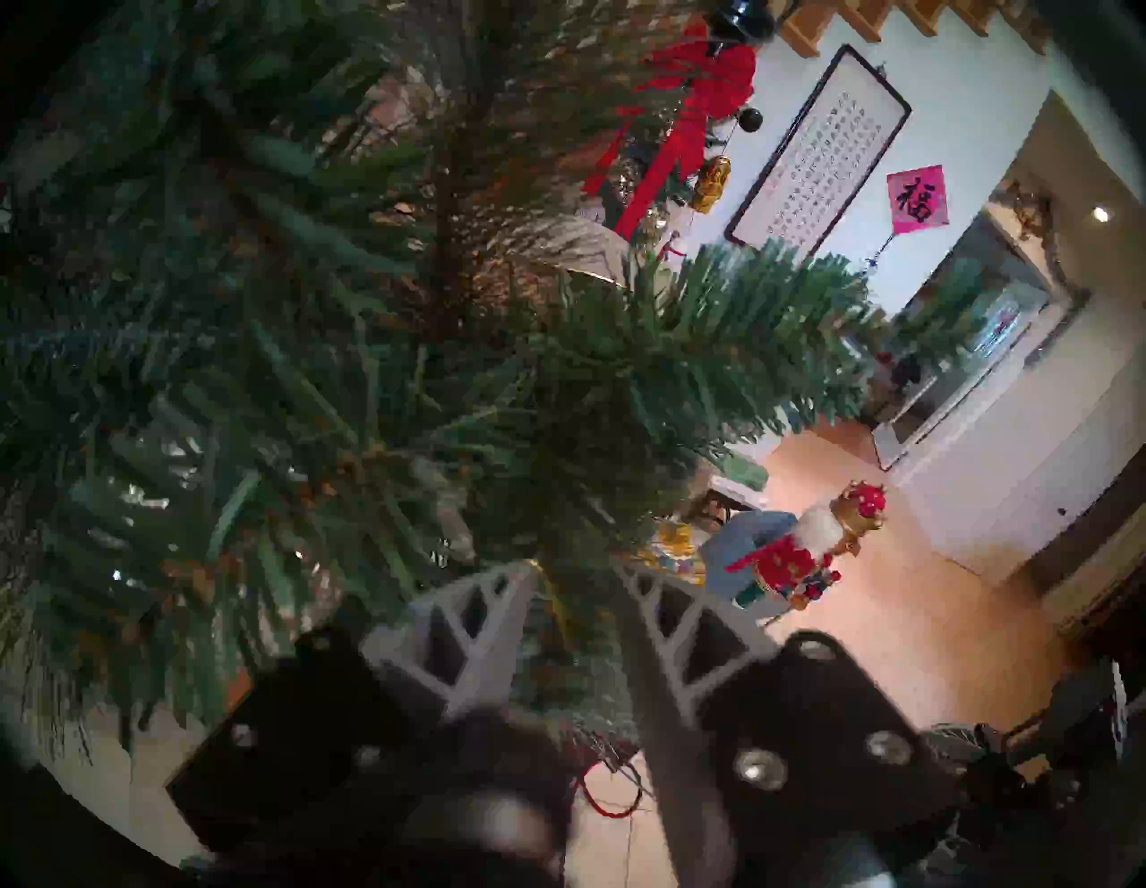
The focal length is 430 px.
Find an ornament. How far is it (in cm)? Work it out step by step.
Location: (710, 186)
Opposite edges: (700, 212), (722, 155)
Size in the image = sqrt((722 - 700)**2 + (212 - 155)**2) = 61 px
Physical size ~ 12.3 cm
Distance from the camera = focal length * physical size / size in the image = 430 * 12.3 / 61 = 86.7 cm
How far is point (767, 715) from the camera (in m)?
0.06
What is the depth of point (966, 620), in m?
2.53
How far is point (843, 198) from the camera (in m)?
1.29
